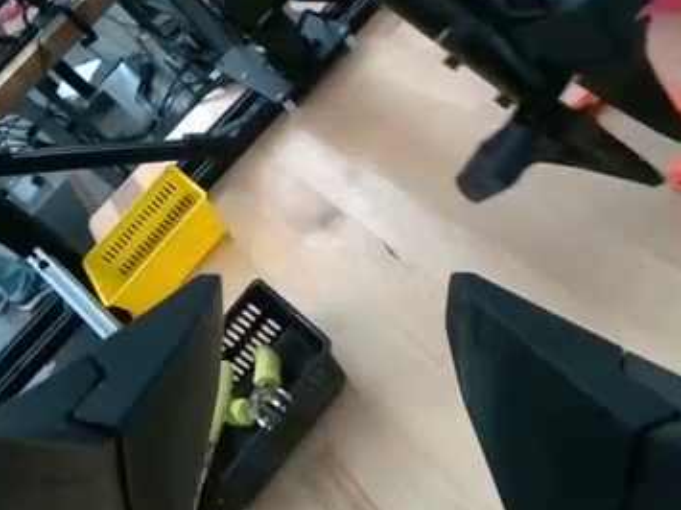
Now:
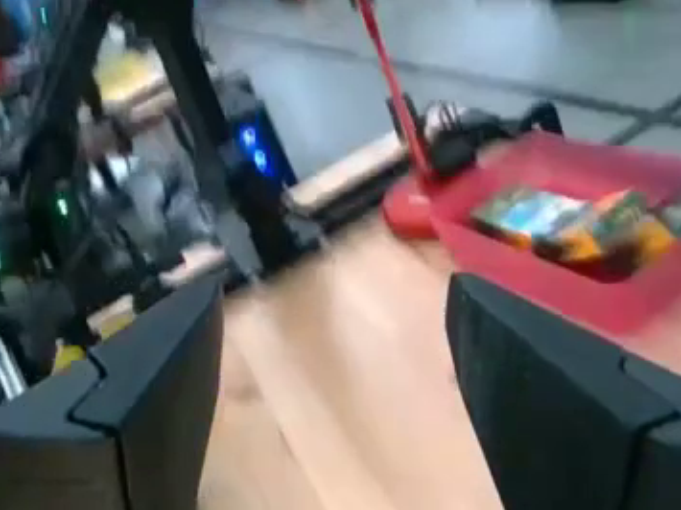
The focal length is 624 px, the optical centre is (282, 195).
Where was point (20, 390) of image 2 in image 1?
[76, 290]
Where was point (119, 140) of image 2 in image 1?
[80, 31]
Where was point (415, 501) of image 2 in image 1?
[569, 260]
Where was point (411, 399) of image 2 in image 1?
hidden
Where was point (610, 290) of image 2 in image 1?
out of view
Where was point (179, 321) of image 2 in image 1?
on the gripper
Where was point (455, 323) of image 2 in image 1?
on the gripper
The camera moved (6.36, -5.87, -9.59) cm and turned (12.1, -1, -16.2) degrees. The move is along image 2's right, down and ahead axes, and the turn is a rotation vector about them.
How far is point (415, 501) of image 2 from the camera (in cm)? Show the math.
Match in image 1: (569, 260)
Lens distortion: small
Corrected for the turn = (569, 260) rotated by (-12.1, 1, 16.2) degrees = (549, 484)
Shift in x = 549 - 415 = 134 px
Pixels from centre = 549 - 282 = 267 px
Depth = (focal length * move right - pixels from centre * move ahead) / shift = (624 * 6.36 - 267 * (-9.59)) / 134 = (3968.64 - (-2560.53)) / 134 = 6529.17 / 134 = 48.7 cm
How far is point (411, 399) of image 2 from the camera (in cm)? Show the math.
Match in image 1: hidden, so can't triangulate
Estimated depth: about 57.1 cm
